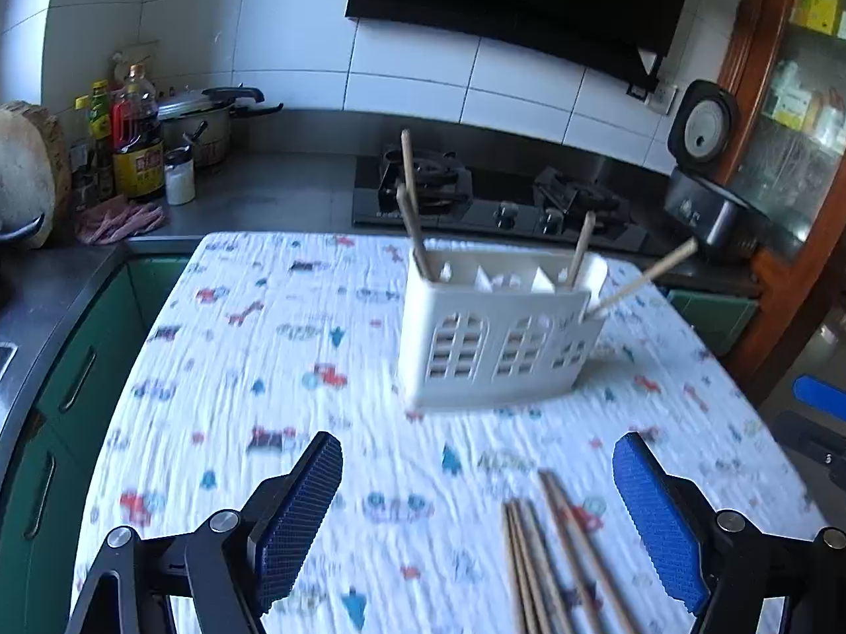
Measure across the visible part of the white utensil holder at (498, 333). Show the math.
Real size ≈ 15.0 cm
Opposite edges: (501, 405), (503, 252)
Size in pixels = √((503 - 501)² + (405 - 252)²) = 153 px
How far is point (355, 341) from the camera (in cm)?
43.6
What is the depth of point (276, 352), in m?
0.393
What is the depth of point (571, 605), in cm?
25.5
